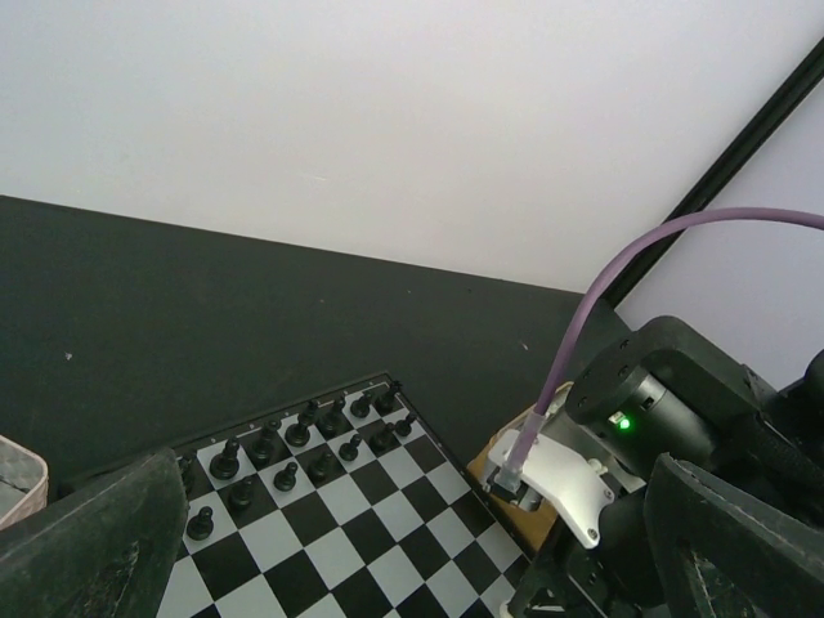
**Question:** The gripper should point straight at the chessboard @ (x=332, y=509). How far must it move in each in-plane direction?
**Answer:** It needs 63 mm to the left and 215 mm down.

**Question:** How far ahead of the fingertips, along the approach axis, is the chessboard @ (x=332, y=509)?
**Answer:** The chessboard @ (x=332, y=509) is 194 mm ahead.

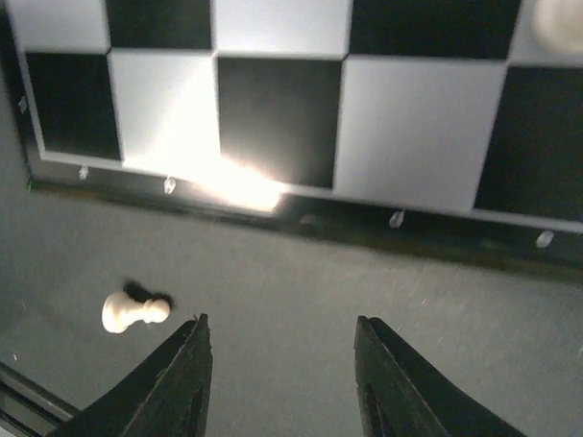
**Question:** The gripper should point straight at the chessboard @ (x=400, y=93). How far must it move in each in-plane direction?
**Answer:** It needs 25 mm to the right and 59 mm up.

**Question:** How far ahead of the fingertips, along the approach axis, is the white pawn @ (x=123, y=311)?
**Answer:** The white pawn @ (x=123, y=311) is 47 mm ahead.

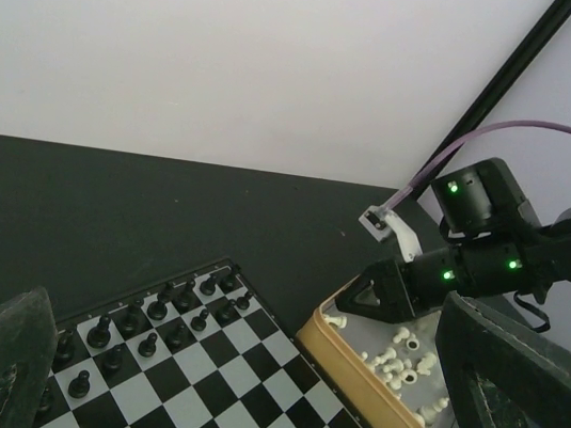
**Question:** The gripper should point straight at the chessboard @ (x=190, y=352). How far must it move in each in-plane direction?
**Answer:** It needs 55 mm to the left and 246 mm down.

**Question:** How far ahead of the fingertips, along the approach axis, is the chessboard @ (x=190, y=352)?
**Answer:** The chessboard @ (x=190, y=352) is 205 mm ahead.

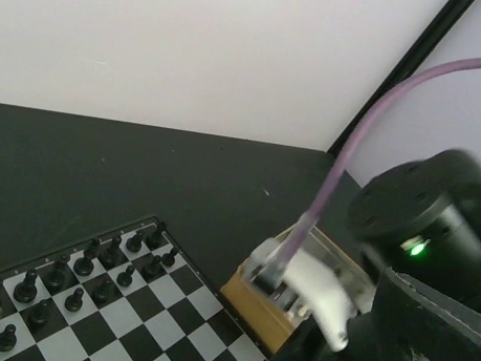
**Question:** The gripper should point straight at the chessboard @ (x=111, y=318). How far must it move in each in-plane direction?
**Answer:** It needs 71 mm to the left and 228 mm down.

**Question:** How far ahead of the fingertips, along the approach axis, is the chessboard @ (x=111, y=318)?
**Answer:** The chessboard @ (x=111, y=318) is 200 mm ahead.

